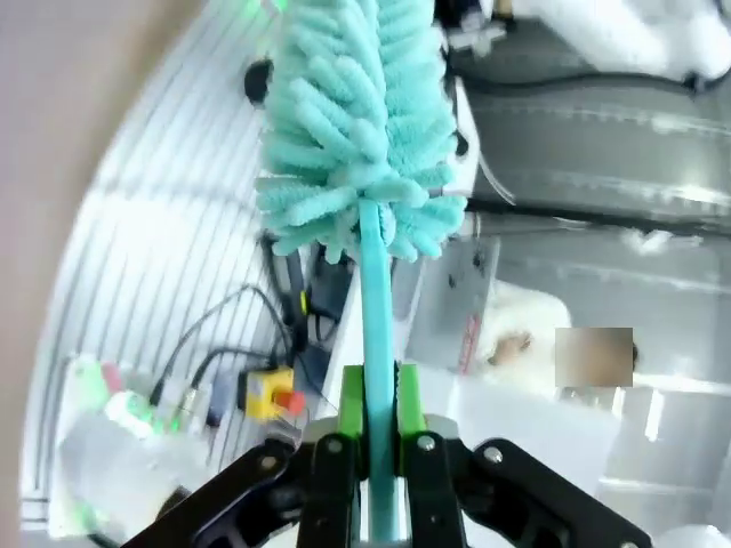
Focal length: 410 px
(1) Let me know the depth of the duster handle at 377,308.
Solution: approx. 12.6 cm
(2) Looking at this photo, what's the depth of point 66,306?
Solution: approx. 36.2 cm
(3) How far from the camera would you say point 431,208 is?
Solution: approx. 14.8 cm
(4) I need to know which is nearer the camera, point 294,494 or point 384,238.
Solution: point 294,494
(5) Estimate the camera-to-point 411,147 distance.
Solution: approx. 14.8 cm
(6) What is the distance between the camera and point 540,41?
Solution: approx. 280.9 cm
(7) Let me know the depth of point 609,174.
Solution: approx. 237.8 cm
